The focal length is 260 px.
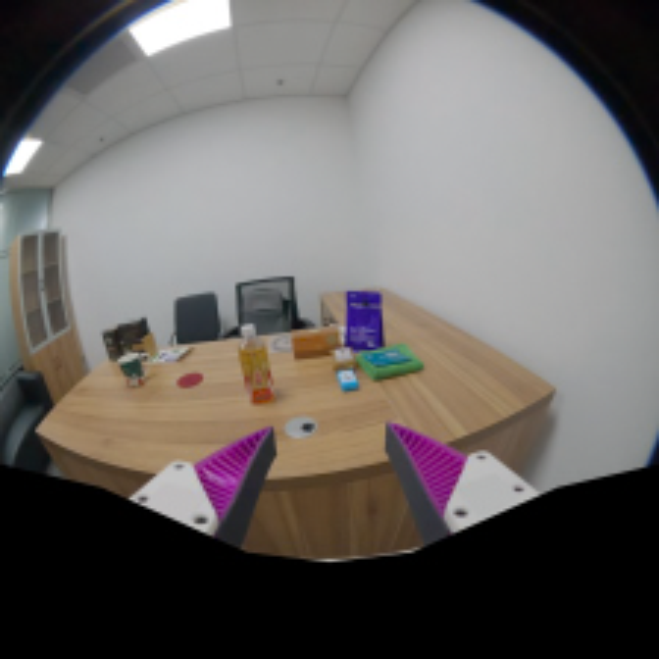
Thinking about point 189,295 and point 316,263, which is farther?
point 316,263

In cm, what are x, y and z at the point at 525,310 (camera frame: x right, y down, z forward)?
(60.2, -5.5, 62.5)

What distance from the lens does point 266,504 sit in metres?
0.392

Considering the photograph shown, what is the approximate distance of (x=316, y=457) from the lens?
41.1 centimetres

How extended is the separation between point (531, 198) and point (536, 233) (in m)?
0.108

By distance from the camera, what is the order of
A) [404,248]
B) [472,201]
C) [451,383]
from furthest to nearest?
[404,248] → [472,201] → [451,383]

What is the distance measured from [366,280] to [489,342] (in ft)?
4.613

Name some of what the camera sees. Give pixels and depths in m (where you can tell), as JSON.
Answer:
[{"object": "long wooden conference table", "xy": [177, 413], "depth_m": 0.531}, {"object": "brown box", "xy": [313, 342], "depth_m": 0.800}, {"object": "cabinet", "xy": [39, 295]}, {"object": "amber bottle-like container", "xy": [257, 372], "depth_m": 0.561}]

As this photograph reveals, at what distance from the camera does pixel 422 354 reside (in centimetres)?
77.9

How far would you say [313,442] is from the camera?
17.65 inches

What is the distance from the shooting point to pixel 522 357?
654 millimetres

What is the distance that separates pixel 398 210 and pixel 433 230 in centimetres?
37.6

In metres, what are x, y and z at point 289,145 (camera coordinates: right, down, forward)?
(-0.337, -1.485, 1.683)

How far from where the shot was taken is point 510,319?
69.8cm

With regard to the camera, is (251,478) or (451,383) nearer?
(251,478)

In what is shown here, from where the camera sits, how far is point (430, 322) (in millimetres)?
1074

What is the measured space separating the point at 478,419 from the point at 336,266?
1768mm

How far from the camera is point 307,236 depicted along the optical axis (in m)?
1.945
